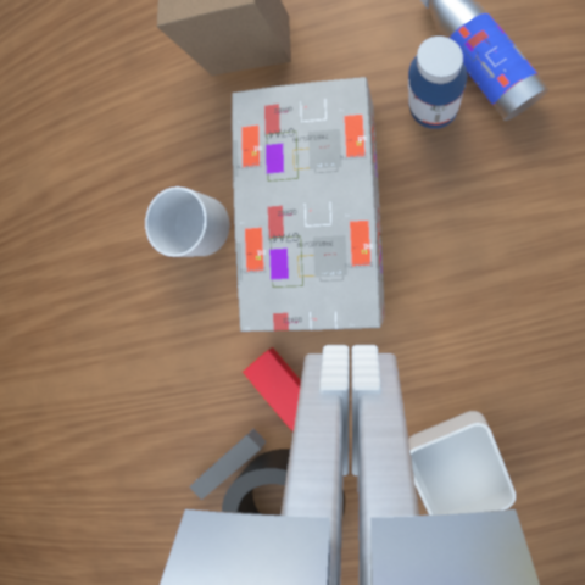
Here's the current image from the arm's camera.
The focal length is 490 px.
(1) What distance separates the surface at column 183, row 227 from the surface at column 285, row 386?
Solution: 17.3 cm
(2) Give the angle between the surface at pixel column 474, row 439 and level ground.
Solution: 0 deg
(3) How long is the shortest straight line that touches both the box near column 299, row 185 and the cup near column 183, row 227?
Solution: 2.9 cm
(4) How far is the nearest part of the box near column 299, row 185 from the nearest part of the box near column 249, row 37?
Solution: 4.9 cm
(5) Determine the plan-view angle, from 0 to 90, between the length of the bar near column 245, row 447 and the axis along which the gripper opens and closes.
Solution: 44 deg
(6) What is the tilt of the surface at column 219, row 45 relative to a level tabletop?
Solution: 90 deg
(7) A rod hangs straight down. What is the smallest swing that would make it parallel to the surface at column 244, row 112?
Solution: 90 deg
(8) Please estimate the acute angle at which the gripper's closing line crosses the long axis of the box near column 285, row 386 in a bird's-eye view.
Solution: 50 deg
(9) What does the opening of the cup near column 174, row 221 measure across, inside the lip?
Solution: 5.4 cm
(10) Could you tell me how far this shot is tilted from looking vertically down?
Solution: 14 deg
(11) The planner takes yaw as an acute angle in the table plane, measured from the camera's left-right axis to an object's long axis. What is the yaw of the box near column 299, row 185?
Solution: 87 deg
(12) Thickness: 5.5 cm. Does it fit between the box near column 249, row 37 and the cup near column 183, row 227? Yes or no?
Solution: yes
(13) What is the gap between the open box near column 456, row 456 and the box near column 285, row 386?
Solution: 8.1 cm
